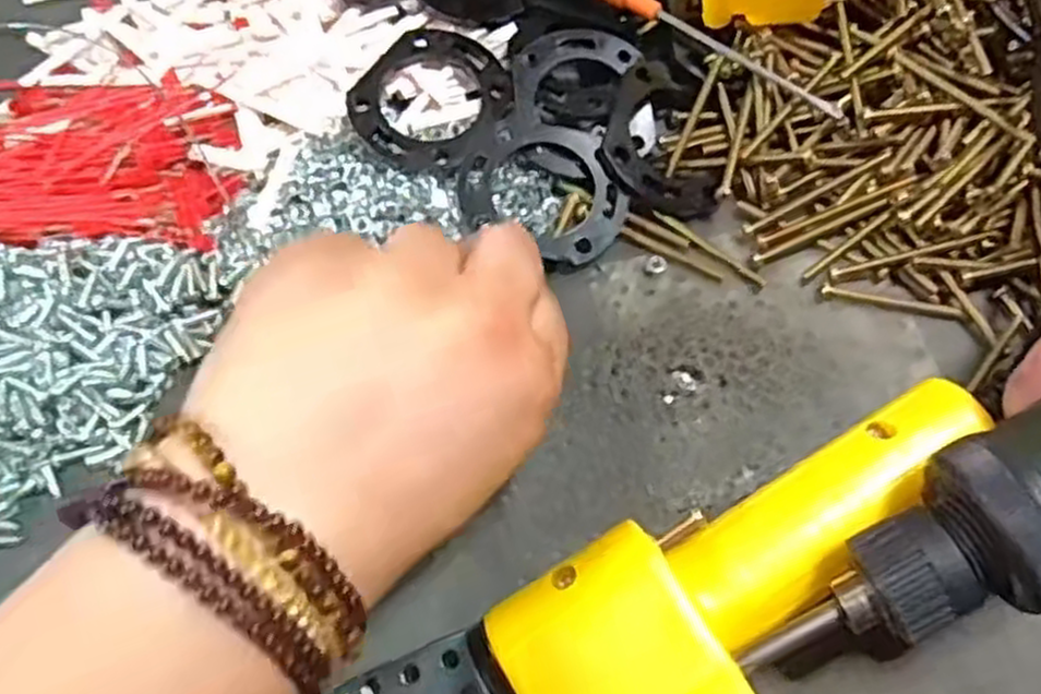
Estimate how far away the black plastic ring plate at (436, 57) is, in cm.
30.2
